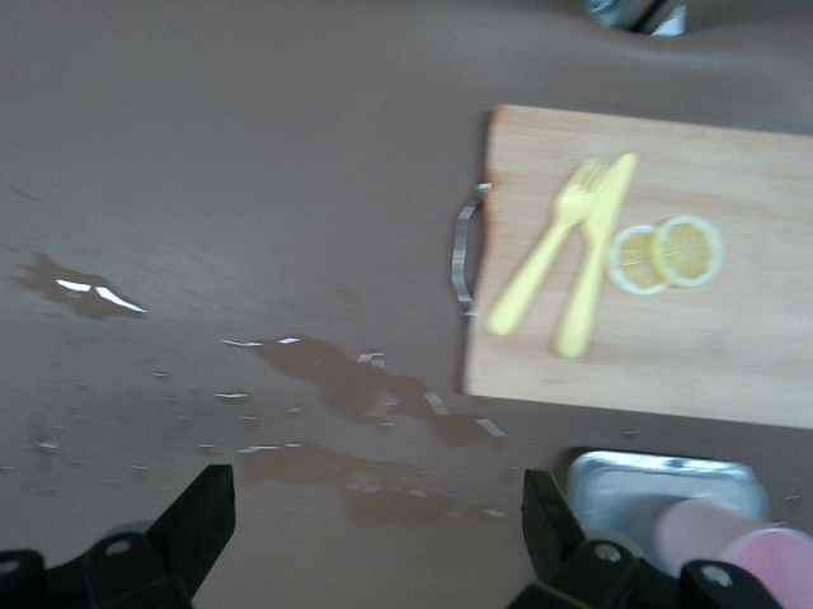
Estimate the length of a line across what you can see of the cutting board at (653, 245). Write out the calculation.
Physical span ~ 24.0 cm
Endpoints: (637, 410), (666, 122)
Span in pixels = sqrt((666 - 637)**2 + (410 - 122)**2) = 289 px
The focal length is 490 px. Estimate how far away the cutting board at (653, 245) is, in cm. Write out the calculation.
Distance = focal length * physical span / span in pixels = 490 * 24.0 / 289 = 40.7 cm
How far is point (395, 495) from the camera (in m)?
0.413
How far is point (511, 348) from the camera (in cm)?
39.8
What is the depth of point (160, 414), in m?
0.411
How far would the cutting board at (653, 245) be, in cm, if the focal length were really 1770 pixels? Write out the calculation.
Distance = focal length * physical span / span in pixels = 1770 * 24.0 / 289 = 147.0 cm
